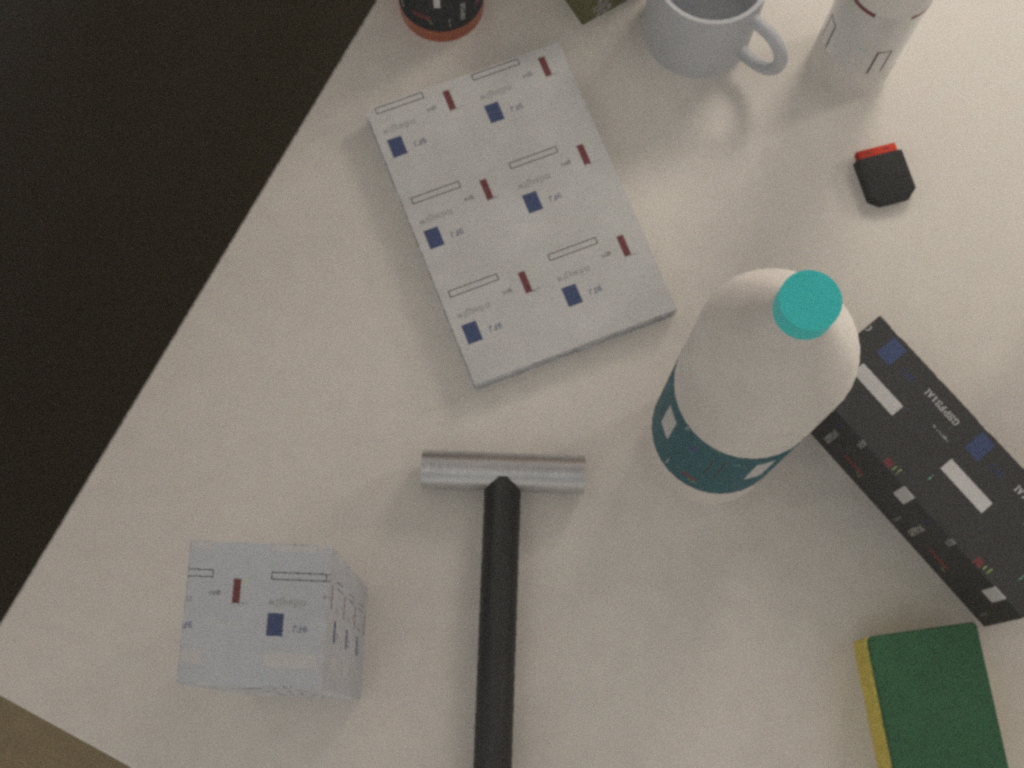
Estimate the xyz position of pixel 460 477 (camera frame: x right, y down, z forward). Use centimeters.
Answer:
(-3.5, 6.3, 89.1)

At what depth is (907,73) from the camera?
0.999m

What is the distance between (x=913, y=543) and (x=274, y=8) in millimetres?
731

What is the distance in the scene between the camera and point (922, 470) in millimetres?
851

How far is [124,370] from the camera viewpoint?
127.2cm

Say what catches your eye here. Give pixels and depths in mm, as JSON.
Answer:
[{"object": "bottle", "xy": [751, 382], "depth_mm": 671}, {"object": "box", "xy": [933, 474], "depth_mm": 850}]

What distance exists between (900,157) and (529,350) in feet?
1.016

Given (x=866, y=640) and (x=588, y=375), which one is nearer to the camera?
(x=866, y=640)

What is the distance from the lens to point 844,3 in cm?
90.4

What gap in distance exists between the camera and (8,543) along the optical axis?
1.206 metres

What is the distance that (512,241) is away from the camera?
94.3 cm

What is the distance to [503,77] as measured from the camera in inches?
38.42

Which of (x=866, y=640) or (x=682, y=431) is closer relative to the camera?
(x=682, y=431)

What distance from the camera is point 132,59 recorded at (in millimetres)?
1006

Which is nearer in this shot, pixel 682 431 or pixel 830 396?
pixel 830 396

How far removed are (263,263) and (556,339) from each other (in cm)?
21.9

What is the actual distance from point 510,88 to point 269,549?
0.430 m

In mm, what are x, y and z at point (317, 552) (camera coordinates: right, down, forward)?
(-102, 88, 697)
